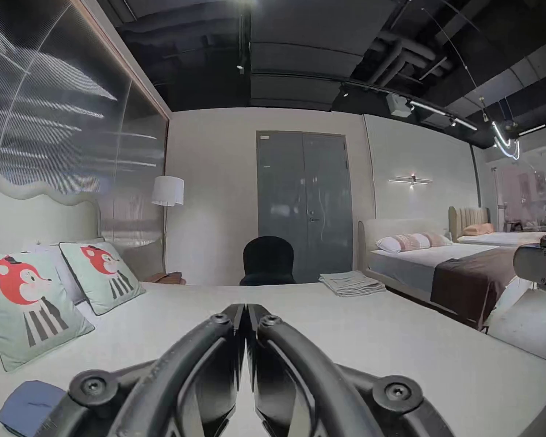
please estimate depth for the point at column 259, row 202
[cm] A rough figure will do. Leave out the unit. 287
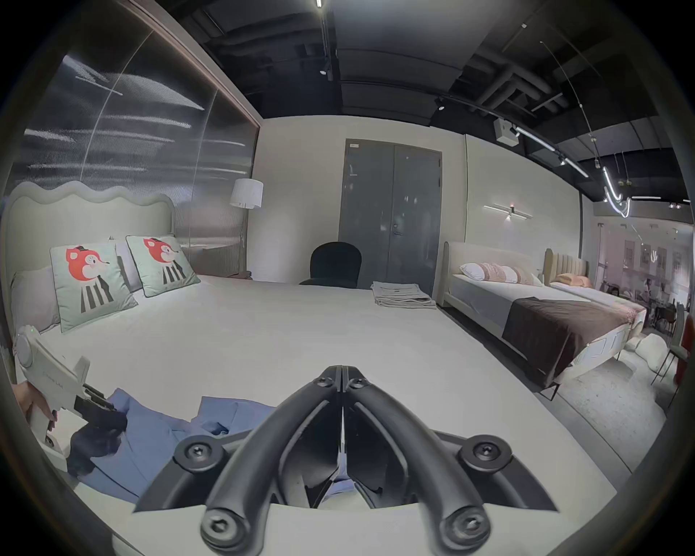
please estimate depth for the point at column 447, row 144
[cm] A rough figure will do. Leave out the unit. 247
